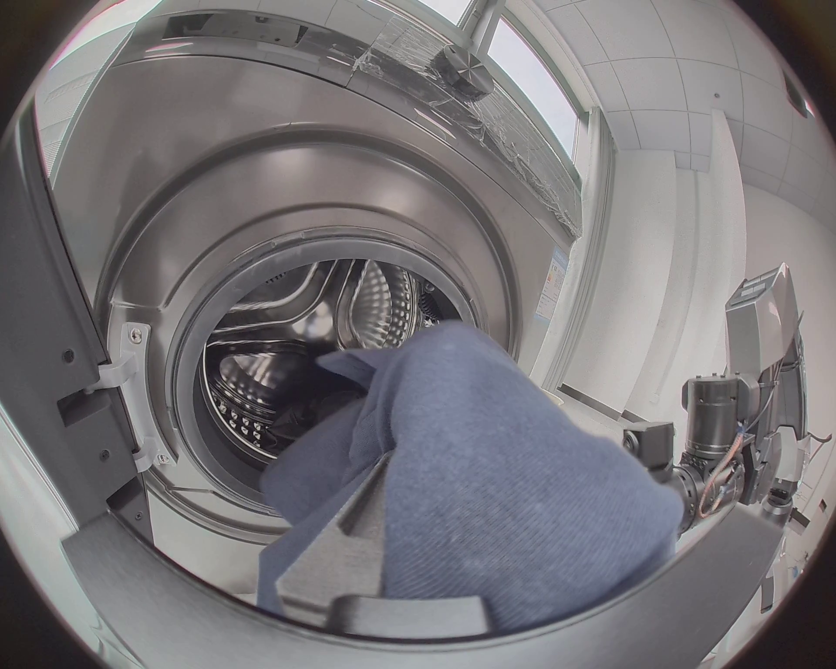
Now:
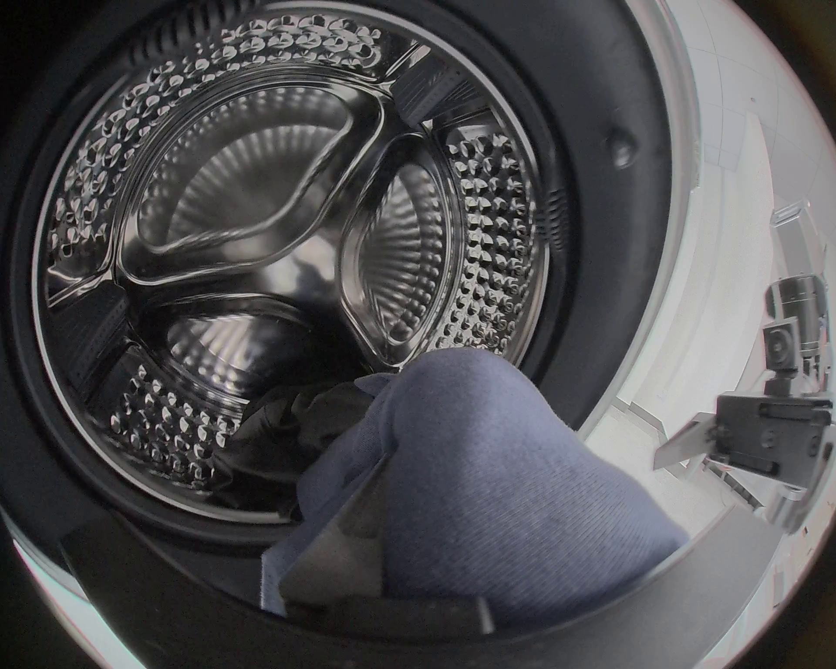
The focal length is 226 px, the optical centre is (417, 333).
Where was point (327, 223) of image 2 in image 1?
[325, 296]
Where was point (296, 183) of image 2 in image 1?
[305, 273]
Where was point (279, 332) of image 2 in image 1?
[296, 364]
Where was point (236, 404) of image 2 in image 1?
[264, 413]
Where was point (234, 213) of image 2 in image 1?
[268, 292]
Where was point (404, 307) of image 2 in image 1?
[381, 344]
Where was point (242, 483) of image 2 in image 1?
[280, 445]
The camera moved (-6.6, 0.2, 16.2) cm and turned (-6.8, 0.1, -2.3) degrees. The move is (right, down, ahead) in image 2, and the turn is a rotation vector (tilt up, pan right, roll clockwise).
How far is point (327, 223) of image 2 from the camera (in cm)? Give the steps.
Match in image 1: (325, 296)
Lens distortion: too large to triangulate
Depth ≈ 23.5 cm
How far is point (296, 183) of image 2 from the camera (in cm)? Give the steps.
Match in image 1: (305, 273)
Lens distortion: too large to triangulate
Depth ≈ 20.1 cm
